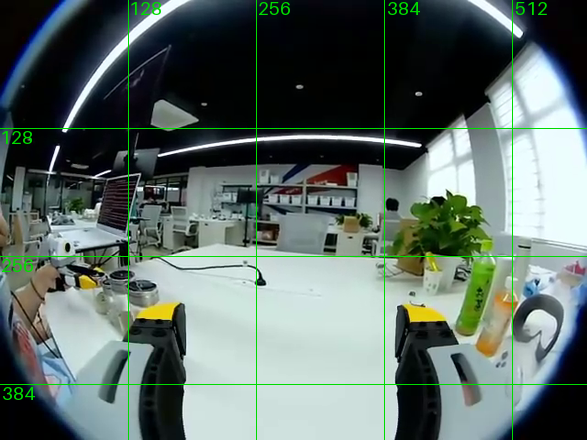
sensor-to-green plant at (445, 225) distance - 50 centimeters
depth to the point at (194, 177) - 540 centimeters
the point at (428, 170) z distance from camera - 328 centimeters
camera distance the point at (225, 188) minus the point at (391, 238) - 329 centimeters
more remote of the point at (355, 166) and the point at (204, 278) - The point at (355, 166)
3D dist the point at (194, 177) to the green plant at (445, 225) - 618 centimeters
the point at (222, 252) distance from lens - 102 centimeters
